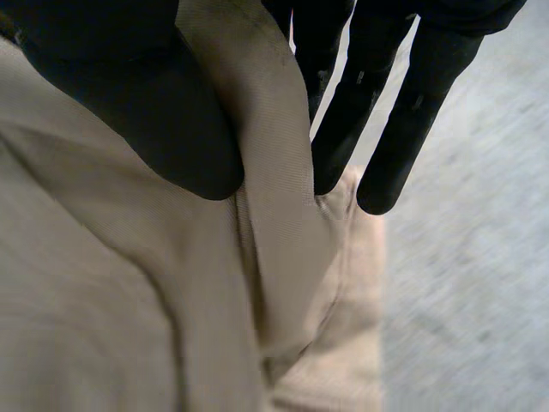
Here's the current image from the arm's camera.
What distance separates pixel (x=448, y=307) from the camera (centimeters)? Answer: 45.4 cm.
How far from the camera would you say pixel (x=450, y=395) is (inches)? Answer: Maybe 16.0 in.
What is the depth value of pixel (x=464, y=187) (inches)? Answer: About 20.8 in from the camera.
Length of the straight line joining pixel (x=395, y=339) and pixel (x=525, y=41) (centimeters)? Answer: Roughly 61.7 cm.
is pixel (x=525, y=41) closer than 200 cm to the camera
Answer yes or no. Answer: Yes.
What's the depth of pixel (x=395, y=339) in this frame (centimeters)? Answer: About 43.6 cm.
